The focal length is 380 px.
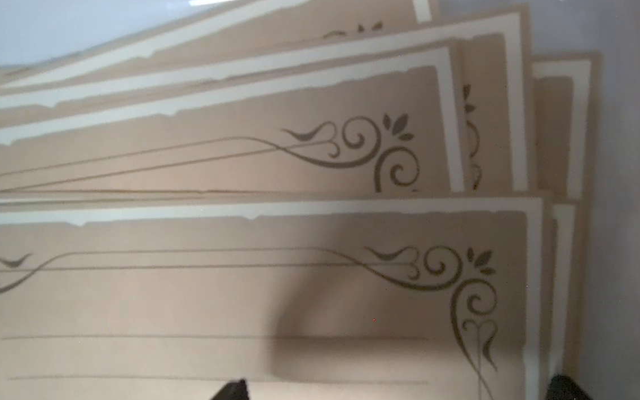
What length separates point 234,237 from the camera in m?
0.10

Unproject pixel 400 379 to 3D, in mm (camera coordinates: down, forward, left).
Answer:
(44, 99, -22)

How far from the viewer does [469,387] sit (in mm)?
94

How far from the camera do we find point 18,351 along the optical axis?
13.0 cm

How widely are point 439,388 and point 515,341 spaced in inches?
0.90

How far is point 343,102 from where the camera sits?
0.299 ft

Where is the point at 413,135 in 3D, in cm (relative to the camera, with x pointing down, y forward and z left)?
(-1.5, 8.8, -2.3)

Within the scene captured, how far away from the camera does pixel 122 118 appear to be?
0.11 meters

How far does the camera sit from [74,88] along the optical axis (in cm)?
11.0

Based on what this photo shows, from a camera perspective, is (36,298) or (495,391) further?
(36,298)

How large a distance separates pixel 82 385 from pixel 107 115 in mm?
74

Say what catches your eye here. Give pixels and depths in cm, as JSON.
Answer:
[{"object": "stationery paper", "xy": [202, 319], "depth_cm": 11.2}]

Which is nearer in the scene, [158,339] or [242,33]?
[242,33]

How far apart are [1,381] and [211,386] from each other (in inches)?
2.57

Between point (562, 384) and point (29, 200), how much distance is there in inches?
5.71

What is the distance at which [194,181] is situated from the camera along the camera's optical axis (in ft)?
0.35

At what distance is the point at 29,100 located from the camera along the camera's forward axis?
0.11 metres
